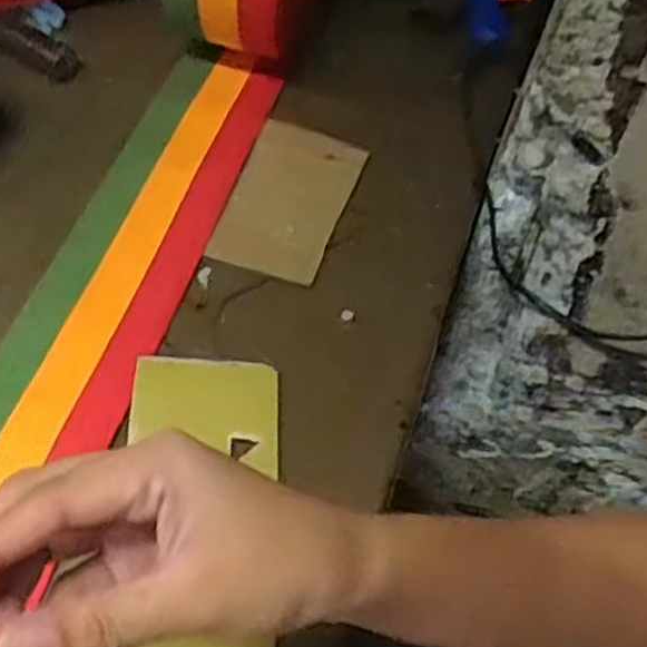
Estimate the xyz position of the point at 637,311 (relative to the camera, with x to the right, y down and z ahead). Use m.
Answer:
(0.173, -0.006, 0.500)

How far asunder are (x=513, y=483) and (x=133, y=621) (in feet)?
1.53

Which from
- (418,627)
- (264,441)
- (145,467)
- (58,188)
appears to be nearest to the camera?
(145,467)

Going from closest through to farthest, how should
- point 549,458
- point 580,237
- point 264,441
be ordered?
1. point 264,441
2. point 580,237
3. point 549,458

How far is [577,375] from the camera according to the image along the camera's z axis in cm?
55.6

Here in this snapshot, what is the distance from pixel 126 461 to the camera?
251 millimetres

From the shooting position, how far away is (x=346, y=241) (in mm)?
541

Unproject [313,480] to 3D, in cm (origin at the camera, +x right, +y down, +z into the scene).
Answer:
(-0.5, 8.2, 44.5)

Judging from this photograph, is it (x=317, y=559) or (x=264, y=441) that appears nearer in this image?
(x=317, y=559)

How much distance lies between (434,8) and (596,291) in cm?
27.1

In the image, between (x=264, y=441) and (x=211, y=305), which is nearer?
(x=264, y=441)

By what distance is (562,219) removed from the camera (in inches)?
19.78

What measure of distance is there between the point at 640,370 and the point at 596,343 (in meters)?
0.03

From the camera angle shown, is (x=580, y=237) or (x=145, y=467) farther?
(x=580, y=237)

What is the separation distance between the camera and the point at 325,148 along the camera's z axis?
59.7 centimetres

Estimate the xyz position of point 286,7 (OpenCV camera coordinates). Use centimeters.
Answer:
(-2.9, -23.5, 66.5)

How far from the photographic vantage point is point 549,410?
0.59 metres

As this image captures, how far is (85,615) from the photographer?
0.23 meters

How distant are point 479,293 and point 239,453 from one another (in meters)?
0.24

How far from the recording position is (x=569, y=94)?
0.43 meters

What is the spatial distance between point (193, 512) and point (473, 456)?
0.43 m

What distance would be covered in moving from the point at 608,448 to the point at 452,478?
0.12 meters

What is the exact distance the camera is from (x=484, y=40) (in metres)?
0.65
